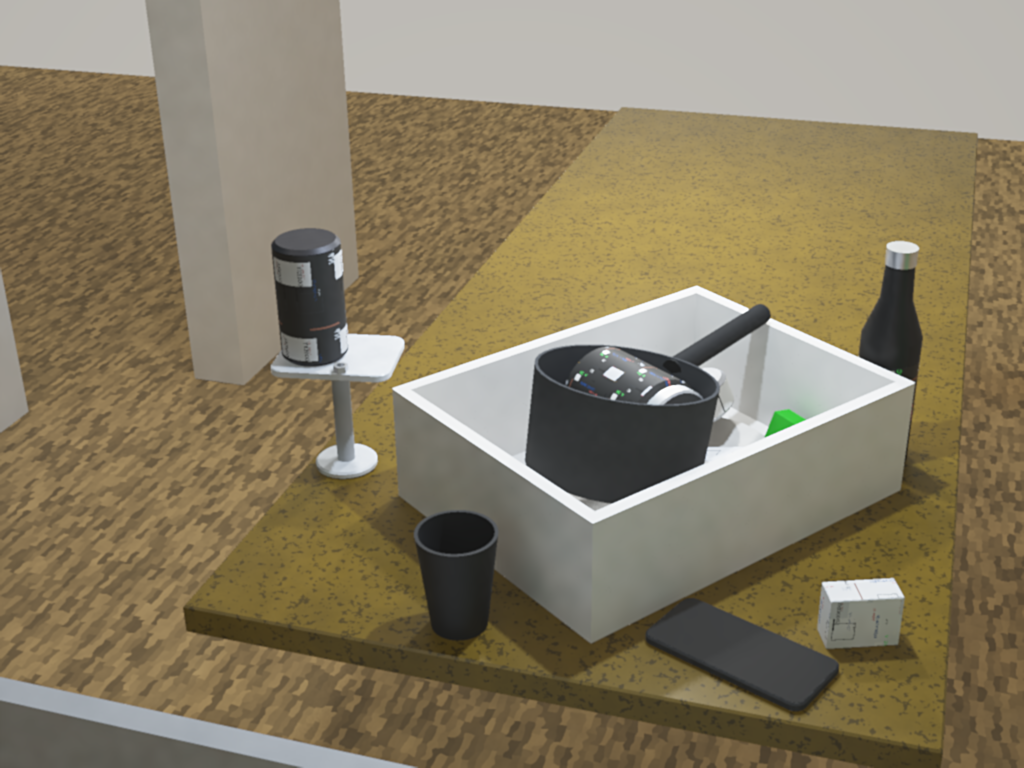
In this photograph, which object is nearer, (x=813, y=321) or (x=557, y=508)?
(x=557, y=508)

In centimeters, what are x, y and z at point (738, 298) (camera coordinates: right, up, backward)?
(29.6, 11.2, -180.0)

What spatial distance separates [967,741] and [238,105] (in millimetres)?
2202

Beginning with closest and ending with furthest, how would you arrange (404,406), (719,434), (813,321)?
(404,406) < (719,434) < (813,321)

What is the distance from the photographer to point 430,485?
4.316ft

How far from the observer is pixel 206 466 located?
324.8 centimetres

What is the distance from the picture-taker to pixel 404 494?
136.6 centimetres

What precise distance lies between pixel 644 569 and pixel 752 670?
0.405 ft

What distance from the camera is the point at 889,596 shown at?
1134 millimetres

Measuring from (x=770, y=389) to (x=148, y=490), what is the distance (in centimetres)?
203.3

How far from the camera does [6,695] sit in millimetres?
903

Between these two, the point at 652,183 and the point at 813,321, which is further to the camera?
the point at 652,183

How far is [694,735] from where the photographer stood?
2403 mm

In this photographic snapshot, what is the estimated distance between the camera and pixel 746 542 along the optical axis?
1.246m

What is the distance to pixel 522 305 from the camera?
178.9 centimetres

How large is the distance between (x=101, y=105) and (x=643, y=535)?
5.414 meters

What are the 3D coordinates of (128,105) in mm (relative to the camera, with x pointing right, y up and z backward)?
(-1677, 1218, -6032)
